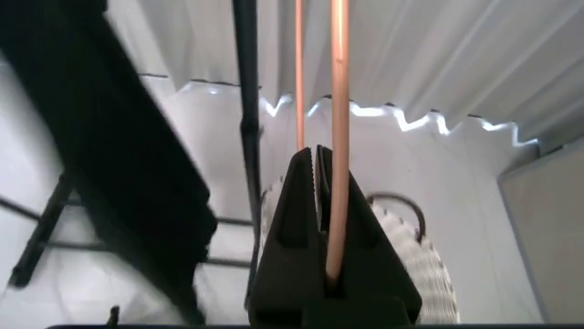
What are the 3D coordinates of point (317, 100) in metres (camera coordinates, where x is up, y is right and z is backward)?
(0.271, 0.114, -1.264)

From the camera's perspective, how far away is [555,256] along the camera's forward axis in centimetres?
100.0

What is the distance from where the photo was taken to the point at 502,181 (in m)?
1.233

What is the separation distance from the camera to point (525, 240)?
3.624 ft

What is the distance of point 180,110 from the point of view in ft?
4.088

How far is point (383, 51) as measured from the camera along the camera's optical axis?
1046mm

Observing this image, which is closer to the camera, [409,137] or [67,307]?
[67,307]

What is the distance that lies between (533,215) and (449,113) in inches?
19.92

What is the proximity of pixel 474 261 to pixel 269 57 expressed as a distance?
1068 mm

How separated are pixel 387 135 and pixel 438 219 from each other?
0.402 metres

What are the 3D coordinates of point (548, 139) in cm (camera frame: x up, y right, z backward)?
(10.9, 111.5, -126.3)

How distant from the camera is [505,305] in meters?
1.022

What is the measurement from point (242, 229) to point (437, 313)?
65.3cm

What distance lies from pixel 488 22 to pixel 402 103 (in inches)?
17.47

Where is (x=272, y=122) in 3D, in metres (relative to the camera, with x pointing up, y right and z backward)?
(0.182, -0.077, -1.269)

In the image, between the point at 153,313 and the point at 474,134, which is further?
the point at 474,134

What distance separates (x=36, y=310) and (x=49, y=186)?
409 millimetres

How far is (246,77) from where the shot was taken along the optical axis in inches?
12.77

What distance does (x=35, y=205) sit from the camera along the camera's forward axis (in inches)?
40.21

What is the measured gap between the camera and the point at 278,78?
1.145 metres

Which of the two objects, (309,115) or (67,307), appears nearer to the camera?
(67,307)
